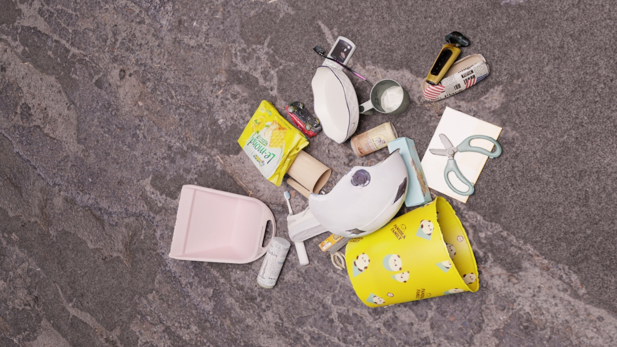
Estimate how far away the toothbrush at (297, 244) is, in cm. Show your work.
Edges: (284, 192), (305, 265)
Real size across the line of sight ~ 22.3 cm
Apparent size = sqrt((305 - 284)**2 + (265 - 192)**2) = 76 px
Focal length ~ 440 px
Depth = focal length * real size / apparent size = 440 * 22.3 / 76 = 129.1 cm
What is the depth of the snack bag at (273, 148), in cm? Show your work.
Edges: (263, 100), (279, 186)
Real size across the line of sight ~ 24.4 cm
Apparent size = sqrt((279 - 263)**2 + (186 - 100)**2) = 87 px
Depth = focal length * real size / apparent size = 440 * 24.4 / 87 = 123.4 cm
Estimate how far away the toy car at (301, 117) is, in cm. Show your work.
Edges: (289, 104), (317, 134)
Real size across the line of sight ~ 11.6 cm
Apparent size = sqrt((317 - 289)**2 + (134 - 104)**2) = 41 px
Depth = focal length * real size / apparent size = 440 * 11.6 / 41 = 124.5 cm
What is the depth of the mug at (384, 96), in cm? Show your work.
Edges: (359, 104), (409, 104)
Real size across the line of sight ~ 12.7 cm
Apparent size = 409 - 359 = 50 px
Depth = focal length * real size / apparent size = 440 * 12.7 / 50 = 111.8 cm
